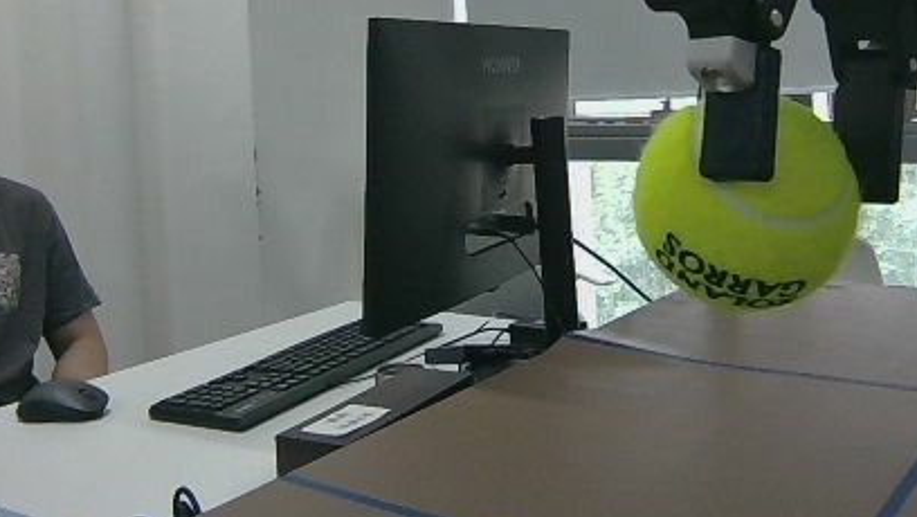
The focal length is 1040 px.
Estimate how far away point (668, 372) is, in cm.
97.5
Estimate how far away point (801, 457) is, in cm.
76.0
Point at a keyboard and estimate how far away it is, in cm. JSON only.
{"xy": [246, 396], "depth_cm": 123.5}
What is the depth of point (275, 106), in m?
2.40
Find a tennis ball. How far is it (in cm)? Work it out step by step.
Location: (740, 243)
Opposite edges: (634, 215), (858, 197)
Size in the image = sqrt((858 - 634)^2 + (215 - 197)^2) = 225 px
True size: about 6.2 cm
Depth = focal length * true size / size in the image = 1040 * 6.2 / 225 = 28.7 cm
